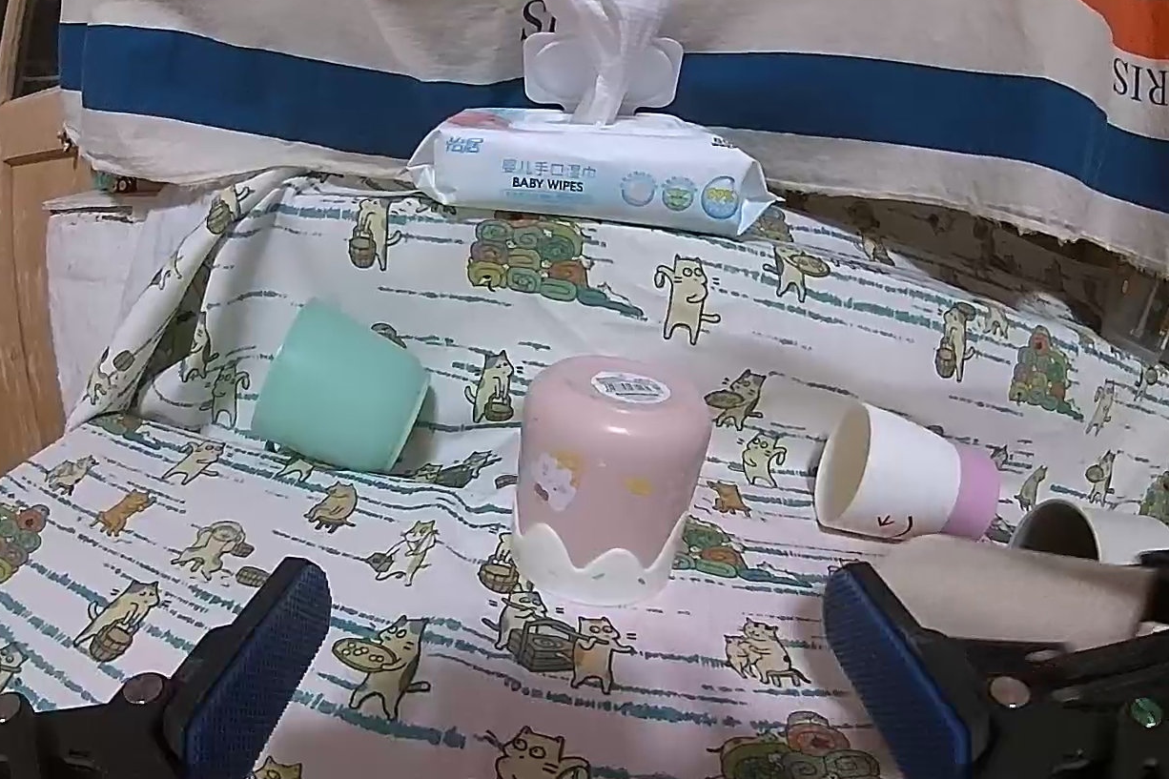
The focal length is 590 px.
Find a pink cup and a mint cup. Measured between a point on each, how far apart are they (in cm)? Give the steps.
Pink cup: at (614, 434), depth ≈ 22.3 cm
Mint cup: at (344, 396), depth ≈ 30.6 cm
Gap in the image plane ≈ 14.2 cm
Depth gap = 30.6 − 22.3 = 8.3 cm
Straight-line distance = √(gap in the image plane² + depth gap²) = √(14.2² + 8.3²) = 16.4 cm
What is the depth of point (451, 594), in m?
0.239
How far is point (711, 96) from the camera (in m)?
0.375
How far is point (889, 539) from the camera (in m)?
0.313
